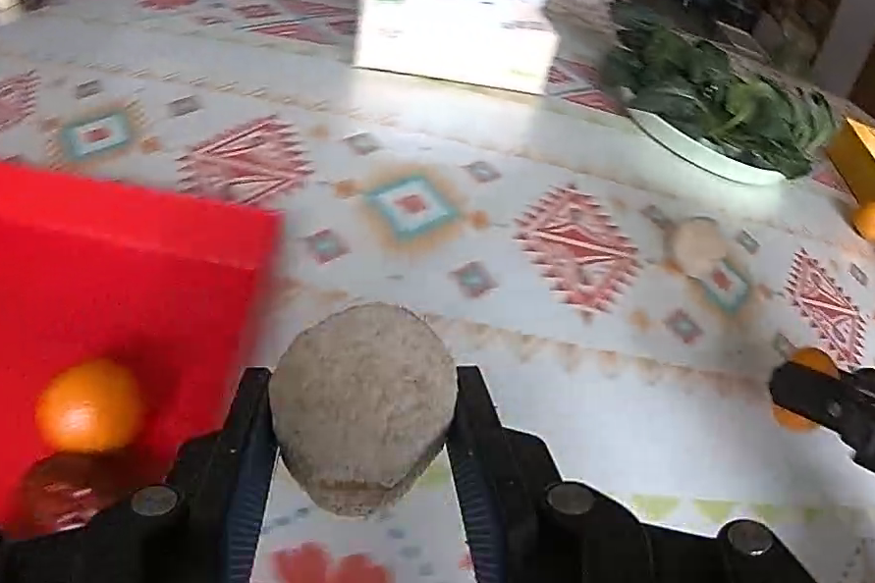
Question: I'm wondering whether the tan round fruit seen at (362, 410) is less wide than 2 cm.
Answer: Nope

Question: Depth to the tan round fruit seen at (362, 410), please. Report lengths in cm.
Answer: 10.8

